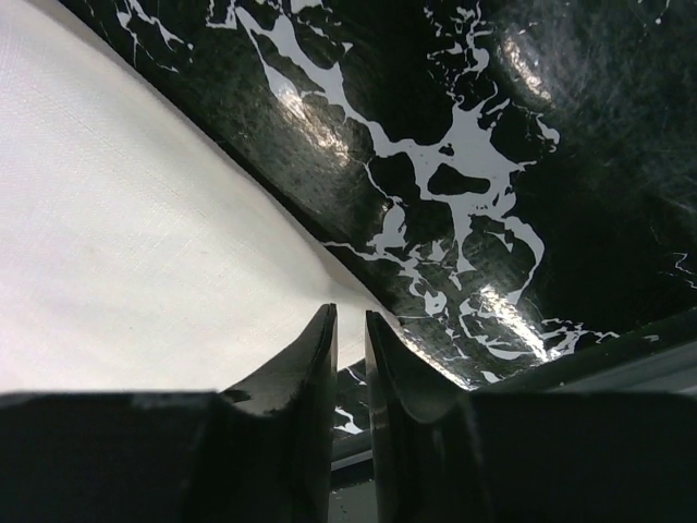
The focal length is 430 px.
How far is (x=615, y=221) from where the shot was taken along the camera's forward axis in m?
0.126

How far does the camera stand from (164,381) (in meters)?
0.222

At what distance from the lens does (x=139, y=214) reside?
0.499ft

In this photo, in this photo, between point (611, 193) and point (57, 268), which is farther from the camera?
point (57, 268)

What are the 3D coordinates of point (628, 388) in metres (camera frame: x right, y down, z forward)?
(0.123, 0.054, 0.188)

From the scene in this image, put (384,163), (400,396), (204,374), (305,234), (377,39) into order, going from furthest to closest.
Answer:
1. (204,374)
2. (305,234)
3. (384,163)
4. (377,39)
5. (400,396)

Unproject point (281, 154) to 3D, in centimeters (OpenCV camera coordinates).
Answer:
(-2.2, -3.4, 12.9)

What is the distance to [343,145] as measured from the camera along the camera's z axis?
0.407 ft

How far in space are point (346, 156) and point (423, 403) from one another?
7.9 cm

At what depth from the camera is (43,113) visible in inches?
5.20

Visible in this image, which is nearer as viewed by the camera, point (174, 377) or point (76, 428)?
point (76, 428)

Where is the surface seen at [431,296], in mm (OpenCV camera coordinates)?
(29, 11, 157)

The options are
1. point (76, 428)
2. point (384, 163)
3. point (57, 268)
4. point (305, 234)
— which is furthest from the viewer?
point (57, 268)

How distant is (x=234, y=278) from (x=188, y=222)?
0.091 feet

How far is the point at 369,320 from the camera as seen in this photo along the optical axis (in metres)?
0.141

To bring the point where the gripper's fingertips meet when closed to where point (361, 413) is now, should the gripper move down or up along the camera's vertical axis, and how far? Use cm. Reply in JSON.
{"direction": "down", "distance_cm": 5.5}

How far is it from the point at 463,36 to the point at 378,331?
7.9 cm

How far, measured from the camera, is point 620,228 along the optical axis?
0.127m

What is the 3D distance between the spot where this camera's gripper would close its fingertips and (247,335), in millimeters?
59

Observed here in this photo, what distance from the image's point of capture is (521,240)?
5.34 inches

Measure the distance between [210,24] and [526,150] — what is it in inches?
3.54

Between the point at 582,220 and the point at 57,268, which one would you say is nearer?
the point at 582,220

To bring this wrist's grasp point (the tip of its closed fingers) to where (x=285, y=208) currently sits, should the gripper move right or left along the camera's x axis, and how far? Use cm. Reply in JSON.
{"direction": "left", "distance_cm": 2.0}

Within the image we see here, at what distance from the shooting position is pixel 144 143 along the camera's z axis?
0.133 meters

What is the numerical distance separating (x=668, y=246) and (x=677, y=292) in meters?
0.021

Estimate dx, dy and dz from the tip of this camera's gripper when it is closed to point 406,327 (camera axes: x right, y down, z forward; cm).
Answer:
(2.3, 0.5, 1.9)

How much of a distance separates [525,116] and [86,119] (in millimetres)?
130
